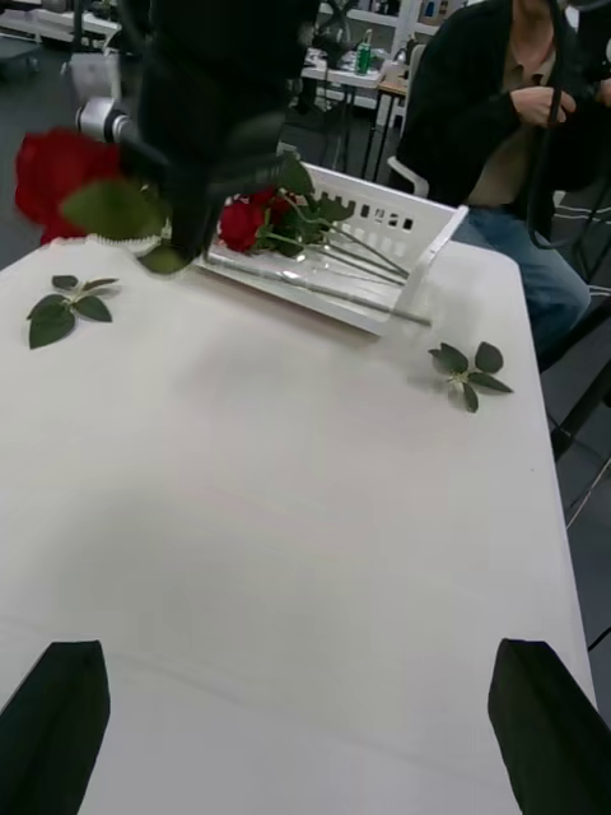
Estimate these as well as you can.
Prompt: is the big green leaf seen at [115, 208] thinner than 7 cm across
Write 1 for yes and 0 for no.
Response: 1

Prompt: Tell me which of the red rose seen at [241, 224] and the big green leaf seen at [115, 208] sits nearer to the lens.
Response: the big green leaf

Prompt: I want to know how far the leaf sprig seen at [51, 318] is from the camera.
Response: 58.8 cm

